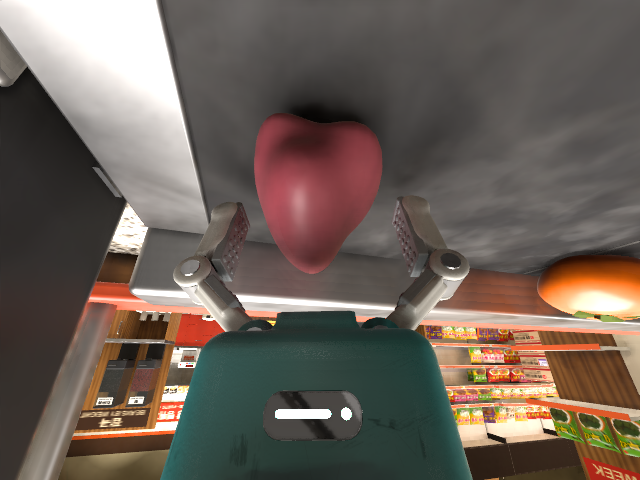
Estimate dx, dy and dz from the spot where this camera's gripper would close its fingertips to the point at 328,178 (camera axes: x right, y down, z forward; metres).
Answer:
(0.002, -0.001, -0.058)

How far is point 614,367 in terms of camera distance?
178.7 centimetres

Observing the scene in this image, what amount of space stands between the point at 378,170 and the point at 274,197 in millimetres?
37

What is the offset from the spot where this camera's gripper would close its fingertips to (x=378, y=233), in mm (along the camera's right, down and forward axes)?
(42, 9, 58)

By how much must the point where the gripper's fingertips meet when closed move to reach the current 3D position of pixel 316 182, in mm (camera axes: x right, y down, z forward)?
(-1, 0, -60)

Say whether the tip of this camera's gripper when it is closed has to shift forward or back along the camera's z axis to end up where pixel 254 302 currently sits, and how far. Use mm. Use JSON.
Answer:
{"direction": "forward", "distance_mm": 62}

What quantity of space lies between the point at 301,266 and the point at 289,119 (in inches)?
2.10

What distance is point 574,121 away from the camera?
9.1cm

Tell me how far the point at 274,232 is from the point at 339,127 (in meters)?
0.037

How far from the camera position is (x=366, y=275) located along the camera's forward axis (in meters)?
0.210

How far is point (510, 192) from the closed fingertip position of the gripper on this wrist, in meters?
0.102

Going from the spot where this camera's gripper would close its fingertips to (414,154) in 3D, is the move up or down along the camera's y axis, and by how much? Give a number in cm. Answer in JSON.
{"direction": "up", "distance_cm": 2.3}

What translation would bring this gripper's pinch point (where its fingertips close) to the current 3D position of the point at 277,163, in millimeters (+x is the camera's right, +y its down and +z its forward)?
(-10, -5, -57)

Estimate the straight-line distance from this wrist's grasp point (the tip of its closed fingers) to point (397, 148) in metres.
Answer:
0.043

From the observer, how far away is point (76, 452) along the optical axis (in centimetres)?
505.5

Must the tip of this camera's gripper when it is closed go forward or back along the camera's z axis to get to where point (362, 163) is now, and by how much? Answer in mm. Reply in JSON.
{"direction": "back", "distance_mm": 49}

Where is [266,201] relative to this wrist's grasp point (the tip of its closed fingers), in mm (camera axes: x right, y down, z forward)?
(-15, 3, -48)

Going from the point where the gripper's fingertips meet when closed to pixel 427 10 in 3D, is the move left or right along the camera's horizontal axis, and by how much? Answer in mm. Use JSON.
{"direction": "right", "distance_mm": 27}

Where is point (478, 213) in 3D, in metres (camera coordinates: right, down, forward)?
(0.096, -0.016, 0.151)

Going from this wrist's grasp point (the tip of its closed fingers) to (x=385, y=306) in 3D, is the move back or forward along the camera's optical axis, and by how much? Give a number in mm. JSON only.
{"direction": "forward", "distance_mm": 86}
